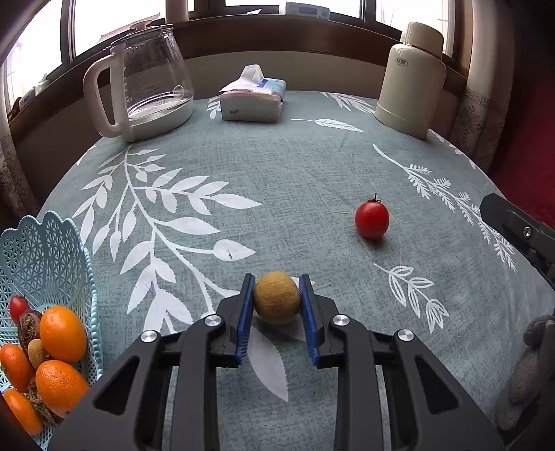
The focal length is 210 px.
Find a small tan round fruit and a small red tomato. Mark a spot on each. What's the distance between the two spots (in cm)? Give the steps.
Small tan round fruit: at (276, 296), depth: about 10.4 cm
Small red tomato: at (373, 215), depth: about 14.9 cm
Gap across the image: about 8.5 cm
Depth gap = 14.9 - 10.4 = 4.5 cm
Distance = sqrt(gap across the image^2 + depth gap^2) = sqrt(8.5^2 + 4.5^2) = 9.6 cm
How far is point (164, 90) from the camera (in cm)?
27.0
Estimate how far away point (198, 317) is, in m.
0.116
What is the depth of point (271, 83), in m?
0.306
